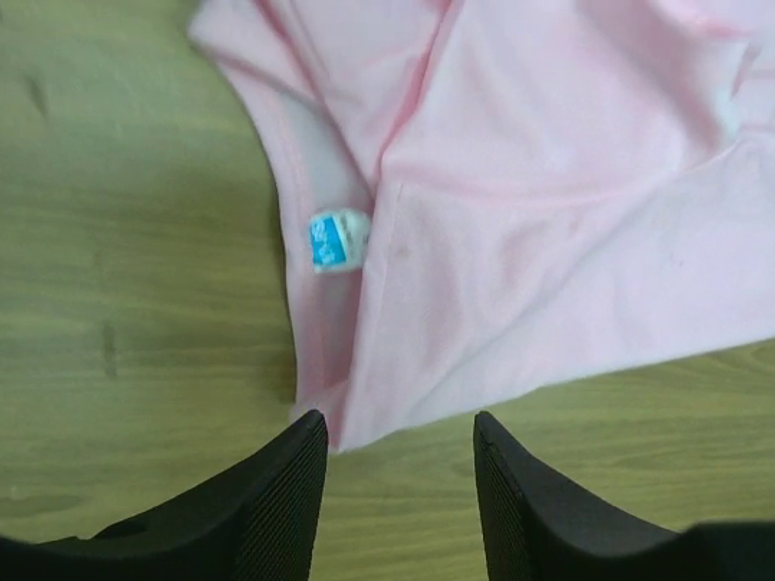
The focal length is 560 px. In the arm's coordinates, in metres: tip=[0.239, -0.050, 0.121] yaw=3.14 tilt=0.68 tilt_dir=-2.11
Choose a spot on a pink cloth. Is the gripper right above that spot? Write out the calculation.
Pink cloth: at (604, 186)
Spot straight below the gripper: (310, 325)
Offset right in the picture ≈ 0.140 m
Offset up in the picture ≈ 0.057 m
Picture right, in the arm's axes = (cos(yaw), sin(yaw)) = (cos(3.14), sin(3.14)) = (-1.000, 0.002)
Picture up, in the arm's axes = (-sin(yaw), cos(yaw)) = (-0.002, -1.000)
Move = offset right × picture right + offset up × picture up = 0.140 × (-1.000, 0.002) + 0.057 × (-0.002, -1.000) = (-0.140, -0.057) m
Goal = tip + move = (0.239, -0.050) + (-0.140, -0.057) = (0.099, -0.107) m
Distance to move = √((-0.140)² + (-0.057)²) = 0.151 m
Lined up (within 0.02 m)? 0.151 ≥ 0.02, so no
